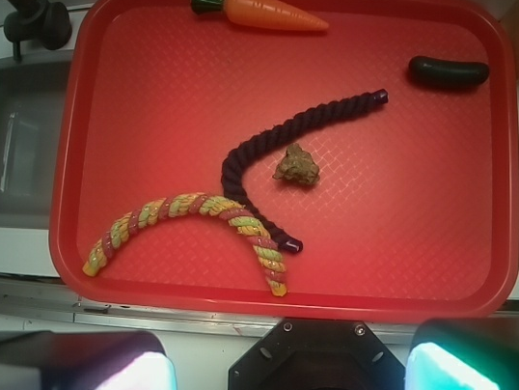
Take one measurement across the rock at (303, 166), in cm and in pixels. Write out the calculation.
Actual size ≈ 3.3 cm
Endpoints: (280, 159), (320, 172)
Size in pixels = √((320 − 280)² + (172 − 159)²) = 42 px
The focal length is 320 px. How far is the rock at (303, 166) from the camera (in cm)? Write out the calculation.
Depth = focal length × actual size ÷ size in pixels = 320 × 3.3 ÷ 42 = 25.1 cm
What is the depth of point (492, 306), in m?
0.256
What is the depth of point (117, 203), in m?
0.287
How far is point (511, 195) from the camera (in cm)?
26.0
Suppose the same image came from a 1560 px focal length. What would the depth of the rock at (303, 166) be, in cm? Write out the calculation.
Depth = focal length × actual size ÷ size in pixels = 1560 × 3.3 ÷ 42 = 122.6 cm
